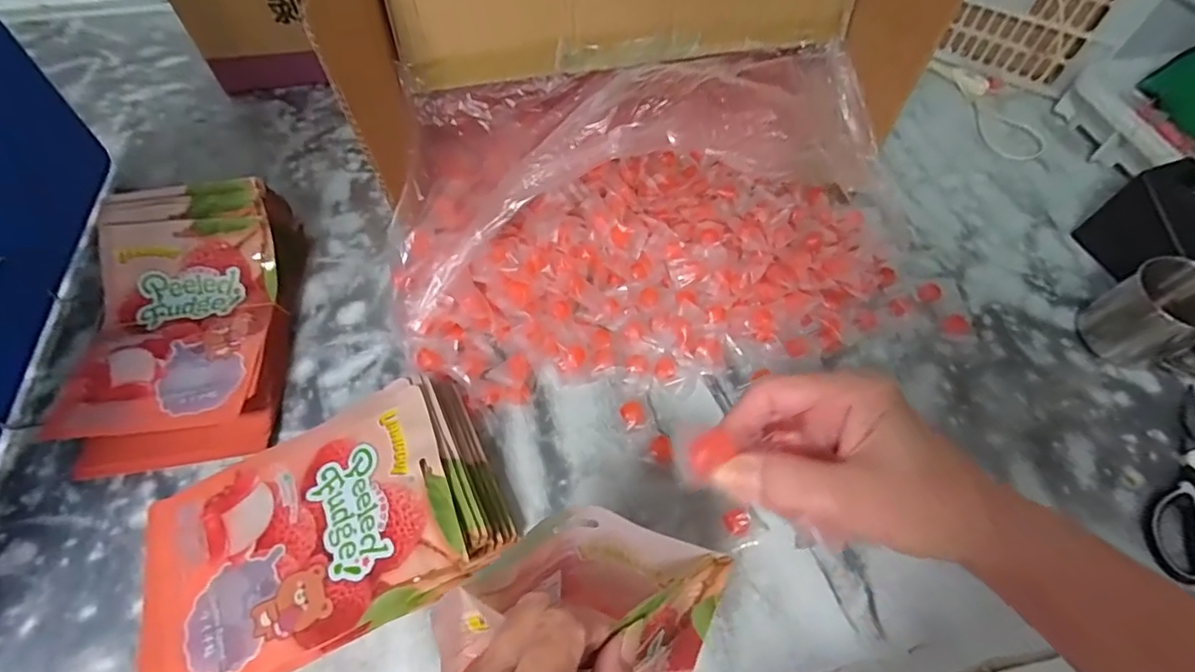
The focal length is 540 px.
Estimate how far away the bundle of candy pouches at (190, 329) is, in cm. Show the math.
Opposite edges: (175, 185), (175, 467)
Actual size ≈ 26.4 cm
Apparent size = 467 − 185 = 282 px
Distance from the camera = focal length × actual size / apparent size = 540 × 26.4 / 282 = 50.6 cm
